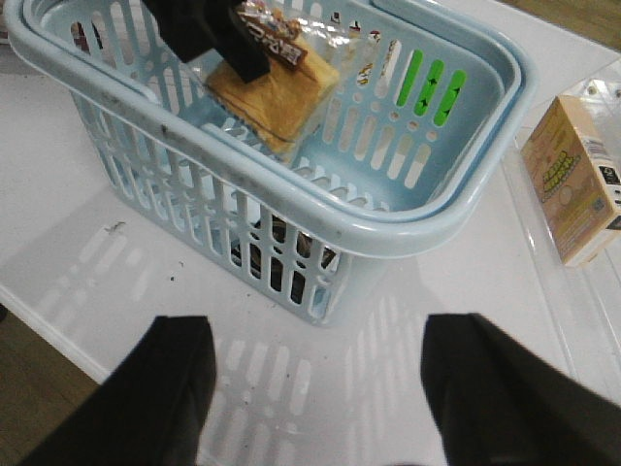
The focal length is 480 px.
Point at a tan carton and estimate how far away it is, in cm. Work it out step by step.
Position in the image: (570, 165)
Endpoints: (537, 193), (614, 164)
Size in the image = √((614 − 537)² + (193 − 164)²) = 82 px
Actual size ≈ 8.3 cm
Distance from the camera = focal length × actual size / size in the image = 480 × 8.3 / 82 = 48.6 cm
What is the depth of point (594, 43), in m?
0.733
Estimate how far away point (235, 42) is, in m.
0.306
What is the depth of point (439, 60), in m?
0.373
